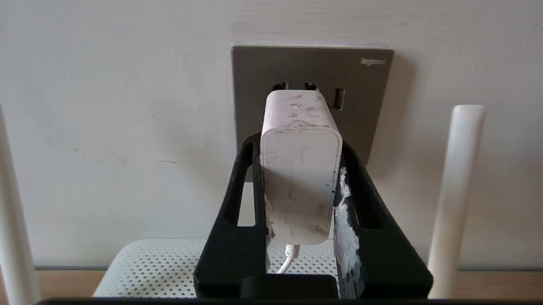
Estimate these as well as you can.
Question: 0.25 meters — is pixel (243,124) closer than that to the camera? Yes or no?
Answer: Yes

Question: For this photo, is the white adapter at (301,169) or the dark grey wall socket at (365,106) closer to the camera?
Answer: The white adapter

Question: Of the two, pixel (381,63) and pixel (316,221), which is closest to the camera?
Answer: Pixel (316,221)

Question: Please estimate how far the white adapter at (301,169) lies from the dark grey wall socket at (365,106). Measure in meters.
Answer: 0.082 meters

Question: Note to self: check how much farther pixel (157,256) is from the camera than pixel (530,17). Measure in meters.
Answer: 0.073 meters

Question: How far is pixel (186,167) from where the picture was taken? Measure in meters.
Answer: 0.189 meters

